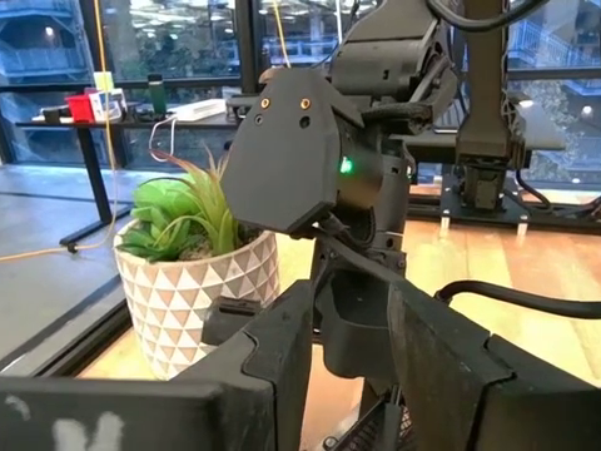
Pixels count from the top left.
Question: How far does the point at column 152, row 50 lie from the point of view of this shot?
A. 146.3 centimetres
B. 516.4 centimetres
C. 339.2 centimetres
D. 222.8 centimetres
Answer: C. 339.2 centimetres

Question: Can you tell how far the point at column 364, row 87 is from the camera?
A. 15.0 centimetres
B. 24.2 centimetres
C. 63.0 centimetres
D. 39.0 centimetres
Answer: B. 24.2 centimetres

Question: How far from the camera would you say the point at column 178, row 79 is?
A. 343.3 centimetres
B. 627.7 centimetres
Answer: A. 343.3 centimetres

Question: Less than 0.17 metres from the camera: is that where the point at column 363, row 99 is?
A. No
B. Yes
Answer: A. No

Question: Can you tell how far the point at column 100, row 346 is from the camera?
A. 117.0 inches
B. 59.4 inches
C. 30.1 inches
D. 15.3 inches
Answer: D. 15.3 inches

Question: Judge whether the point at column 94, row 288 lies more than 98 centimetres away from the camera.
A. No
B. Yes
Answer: B. Yes

